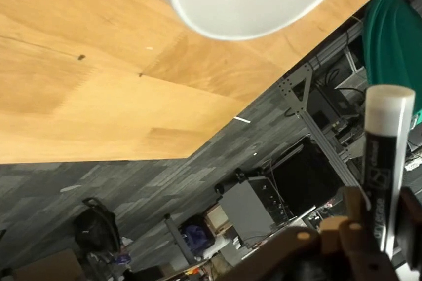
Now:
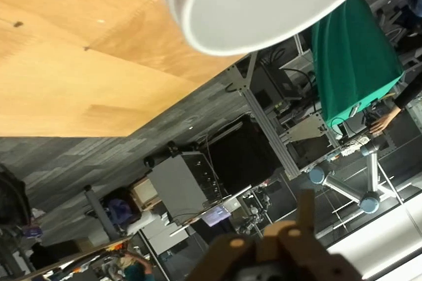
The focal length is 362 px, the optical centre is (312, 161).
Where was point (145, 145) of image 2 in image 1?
[215, 173]
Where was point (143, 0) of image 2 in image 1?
[184, 24]
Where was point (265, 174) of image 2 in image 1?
[328, 194]
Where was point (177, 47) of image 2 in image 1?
[222, 67]
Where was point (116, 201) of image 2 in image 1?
[192, 227]
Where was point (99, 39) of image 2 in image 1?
[150, 65]
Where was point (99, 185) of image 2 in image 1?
[177, 213]
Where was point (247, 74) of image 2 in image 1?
[303, 97]
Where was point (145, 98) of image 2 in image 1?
[199, 119]
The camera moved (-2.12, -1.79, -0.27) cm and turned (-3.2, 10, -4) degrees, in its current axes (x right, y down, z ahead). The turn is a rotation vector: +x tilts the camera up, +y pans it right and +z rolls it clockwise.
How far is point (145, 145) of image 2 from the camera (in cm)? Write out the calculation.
Same point in image 1: (215, 173)
Lens distortion: small
Without the rotation = (215, 173) rotated by (3.2, -10, 4) degrees = (143, 143)
Parallax in x = 143 - 145 = -2 px, too small to triangulate
Estimated depth ≈ 320.1 cm
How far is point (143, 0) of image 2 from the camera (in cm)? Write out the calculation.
Same point in image 1: (184, 24)
Lens distortion: small
Without the rotation = (184, 24) rotated by (3.2, -10, 4) degrees = (115, -24)
Parallax in x = 115 - 143 = -28 px
Pixels from centre = 115 - 312 = -197 px
Depth = (focal length * move right - pixels from centre * move ahead) / parallax = (362 * (-2.12) - (-197) * (-0.27)) / (-28) = (-767.44 - 53.19) / (-28) = -820.63 / (-28) = 29.3 cm
